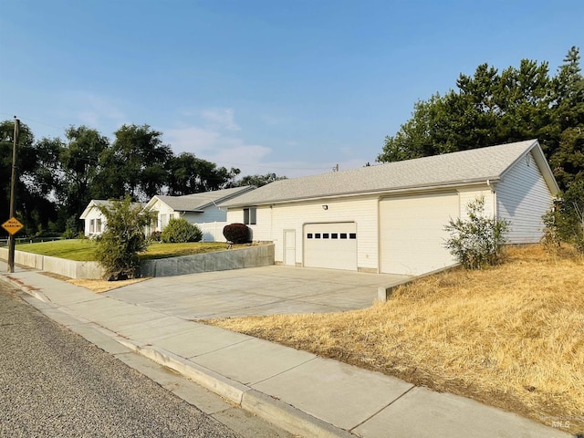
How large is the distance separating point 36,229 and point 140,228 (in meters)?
54.7

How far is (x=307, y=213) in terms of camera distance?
19.6 m

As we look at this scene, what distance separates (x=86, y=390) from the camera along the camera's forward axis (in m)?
4.48

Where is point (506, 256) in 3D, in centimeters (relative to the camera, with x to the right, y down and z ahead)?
(714, 126, 1227)

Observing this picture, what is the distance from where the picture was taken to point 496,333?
5.40 metres

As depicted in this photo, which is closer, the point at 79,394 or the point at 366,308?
the point at 79,394

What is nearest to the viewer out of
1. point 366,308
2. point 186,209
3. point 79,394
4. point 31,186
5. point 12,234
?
point 79,394

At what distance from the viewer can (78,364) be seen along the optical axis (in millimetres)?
5434

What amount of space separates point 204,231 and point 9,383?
23335 millimetres

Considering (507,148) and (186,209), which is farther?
(186,209)

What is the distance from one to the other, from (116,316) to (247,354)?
15.8ft

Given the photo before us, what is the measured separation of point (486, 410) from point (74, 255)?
24.2 m

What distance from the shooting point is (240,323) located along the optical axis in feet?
24.1

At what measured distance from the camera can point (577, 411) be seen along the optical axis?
3.44 meters

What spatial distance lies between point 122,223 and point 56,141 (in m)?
57.9

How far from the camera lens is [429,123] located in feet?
127

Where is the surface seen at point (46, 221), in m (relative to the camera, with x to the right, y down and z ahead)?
(-38.46, 0.36, 57.75)

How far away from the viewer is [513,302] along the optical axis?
6.69m

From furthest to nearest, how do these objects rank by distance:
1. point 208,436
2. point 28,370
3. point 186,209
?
1. point 186,209
2. point 28,370
3. point 208,436

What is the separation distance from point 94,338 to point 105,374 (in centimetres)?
226

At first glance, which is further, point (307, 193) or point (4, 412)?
point (307, 193)

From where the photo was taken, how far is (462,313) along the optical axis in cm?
644

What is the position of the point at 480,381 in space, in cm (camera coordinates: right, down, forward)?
(213, 184, 417)
